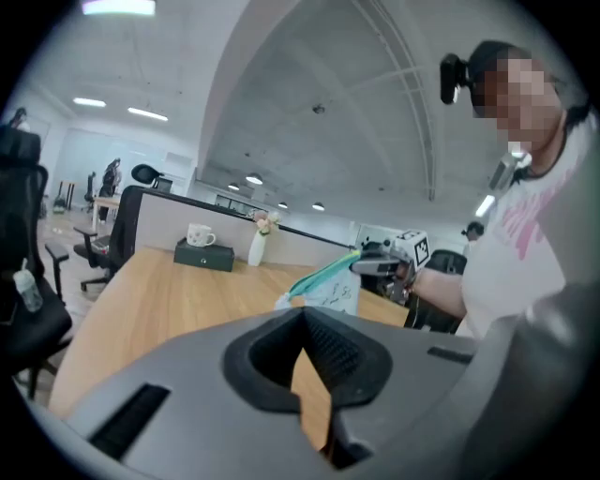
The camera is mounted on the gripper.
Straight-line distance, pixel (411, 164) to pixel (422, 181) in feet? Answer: 2.7
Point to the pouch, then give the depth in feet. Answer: (330, 288), 0.8 ft
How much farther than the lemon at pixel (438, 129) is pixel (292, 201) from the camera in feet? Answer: lemon not found
